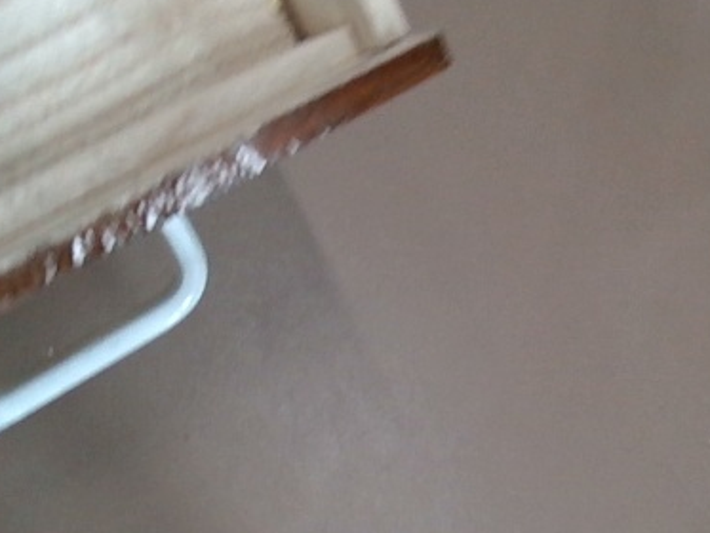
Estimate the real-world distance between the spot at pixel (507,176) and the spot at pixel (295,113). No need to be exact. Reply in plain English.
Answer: Somewhere around 10 inches.
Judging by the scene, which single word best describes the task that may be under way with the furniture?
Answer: Opening
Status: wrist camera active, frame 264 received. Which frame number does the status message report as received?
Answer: The status message reports that frame 264 was received.
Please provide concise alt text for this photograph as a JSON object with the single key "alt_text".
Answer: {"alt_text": "Blurry, tilted view of a wooden furniture part with a worn brown edge and a pale bar, above a plain greyish-brown surface"}
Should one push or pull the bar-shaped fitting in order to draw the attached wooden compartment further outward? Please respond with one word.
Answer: Pull
